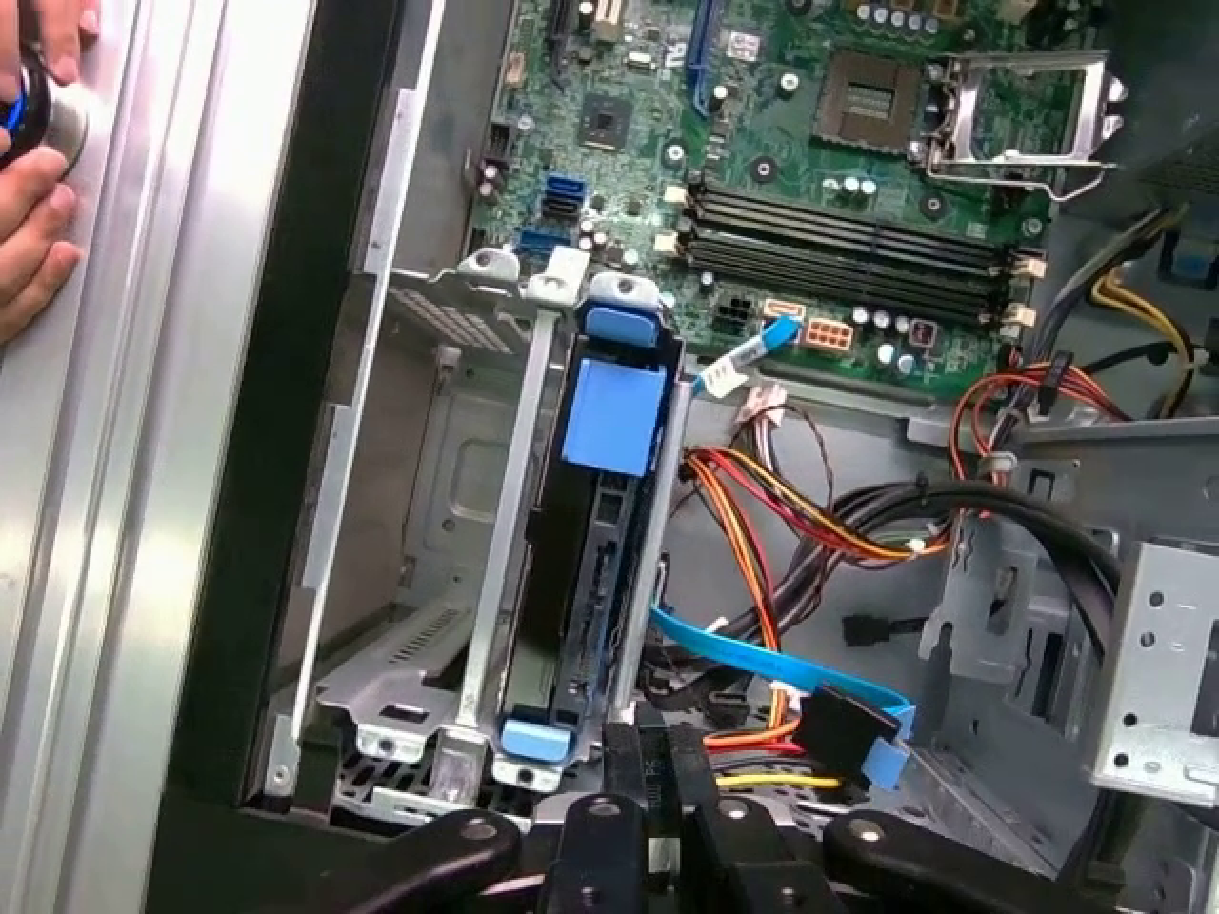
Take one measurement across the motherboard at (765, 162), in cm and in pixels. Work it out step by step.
Physical size ≈ 24.4 cm
Edges: (492, 122), (1052, 205)
Apparent size = √((1052 - 492)² + (205 - 122)²) = 566 px
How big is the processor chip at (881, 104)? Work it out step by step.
Physical size ≈ 4.1 cm
Edges: (823, 92), (916, 111)
Apparent size = √((916 - 823)² + (111 - 92)²) = 95 px
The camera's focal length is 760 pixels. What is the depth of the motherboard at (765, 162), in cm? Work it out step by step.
Distance = focal length × physical size / apparent size = 760 × 24.4 / 566 = 32.8 cm
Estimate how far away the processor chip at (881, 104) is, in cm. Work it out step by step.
Distance = focal length × physical size / apparent size = 760 × 4.1 / 95 = 32.8 cm
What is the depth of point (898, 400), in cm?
33.6
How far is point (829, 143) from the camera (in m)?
0.326
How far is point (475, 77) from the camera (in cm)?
30.2
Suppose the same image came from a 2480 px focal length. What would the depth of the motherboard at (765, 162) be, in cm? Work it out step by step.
Distance = focal length × physical size / apparent size = 2480 × 24.4 / 566 = 106.9 cm
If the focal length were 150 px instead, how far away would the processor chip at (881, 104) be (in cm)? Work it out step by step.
Distance = focal length × physical size / apparent size = 150 × 4.1 / 95 = 6.5 cm
